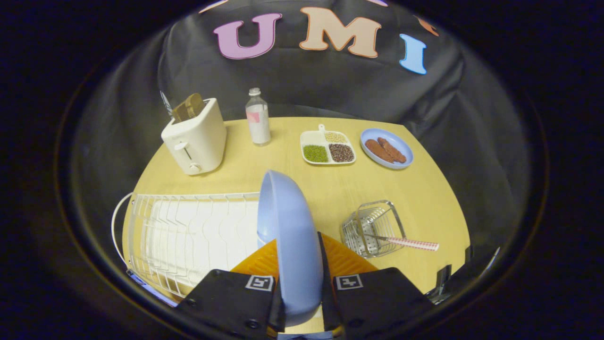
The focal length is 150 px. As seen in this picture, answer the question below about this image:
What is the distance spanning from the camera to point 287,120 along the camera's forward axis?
0.589 m

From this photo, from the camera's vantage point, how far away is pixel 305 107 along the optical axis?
697mm

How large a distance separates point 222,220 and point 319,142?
1.216ft

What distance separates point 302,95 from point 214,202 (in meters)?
0.632

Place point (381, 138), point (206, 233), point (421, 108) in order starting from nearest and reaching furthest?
point (206, 233) → point (381, 138) → point (421, 108)

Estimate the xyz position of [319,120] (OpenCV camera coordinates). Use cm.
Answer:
(5.2, -25.8, 59.3)

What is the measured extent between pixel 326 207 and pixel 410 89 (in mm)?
763

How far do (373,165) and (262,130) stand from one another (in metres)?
0.356

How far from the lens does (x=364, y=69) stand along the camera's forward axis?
0.496m

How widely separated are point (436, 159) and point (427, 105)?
1.348ft

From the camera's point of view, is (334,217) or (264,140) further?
(264,140)

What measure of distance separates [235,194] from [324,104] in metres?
0.625

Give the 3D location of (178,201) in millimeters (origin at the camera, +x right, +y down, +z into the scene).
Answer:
(-340, 77, 297)

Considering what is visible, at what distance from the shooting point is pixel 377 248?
263 millimetres

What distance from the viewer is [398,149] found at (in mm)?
493

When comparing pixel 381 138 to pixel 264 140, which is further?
pixel 381 138

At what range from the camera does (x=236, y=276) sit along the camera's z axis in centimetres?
6.1

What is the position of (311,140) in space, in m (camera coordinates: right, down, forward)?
(0.013, -0.128, 0.482)

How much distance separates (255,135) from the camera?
0.434 m

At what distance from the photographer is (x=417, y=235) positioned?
29.2cm

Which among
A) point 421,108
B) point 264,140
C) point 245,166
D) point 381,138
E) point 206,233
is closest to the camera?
point 206,233

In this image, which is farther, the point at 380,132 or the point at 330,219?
the point at 380,132

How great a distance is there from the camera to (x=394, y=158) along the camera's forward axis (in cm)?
44.5
